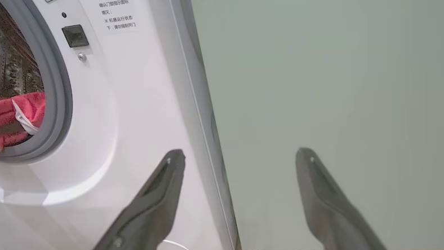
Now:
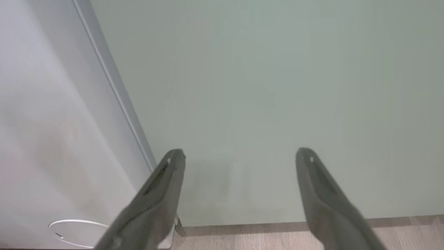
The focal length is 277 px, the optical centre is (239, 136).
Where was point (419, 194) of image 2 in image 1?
out of view
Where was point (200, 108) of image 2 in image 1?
[268, 148]
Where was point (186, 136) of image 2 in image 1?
[255, 170]
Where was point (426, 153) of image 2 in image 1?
out of view
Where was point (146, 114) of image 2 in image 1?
[229, 152]
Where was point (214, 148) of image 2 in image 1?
[276, 179]
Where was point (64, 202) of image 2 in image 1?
hidden
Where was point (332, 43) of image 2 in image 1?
[363, 103]
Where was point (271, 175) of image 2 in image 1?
hidden
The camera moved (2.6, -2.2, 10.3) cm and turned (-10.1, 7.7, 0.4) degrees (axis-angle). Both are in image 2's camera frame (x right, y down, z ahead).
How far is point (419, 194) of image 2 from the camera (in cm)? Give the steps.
Match in image 1: out of view, so can't triangulate
Depth ~ 39.5 cm
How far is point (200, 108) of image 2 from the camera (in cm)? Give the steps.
Match in image 1: (268, 148)
Lens distortion: small
With the camera's turn undone = (268, 148) rotated by (10.1, -7.7, -0.4) degrees = (231, 99)
Shift in x = 231 - 200 = 31 px
Pixels from centre = 231 - 239 = -8 px
Depth = (focal length * move right - pixels from centre * move ahead) / shift = (277 * 2.6 - (-8) * 10.3) / 31 = (720.2 - (-82.4)) / 31 = 802.6 / 31 = 25.9 cm
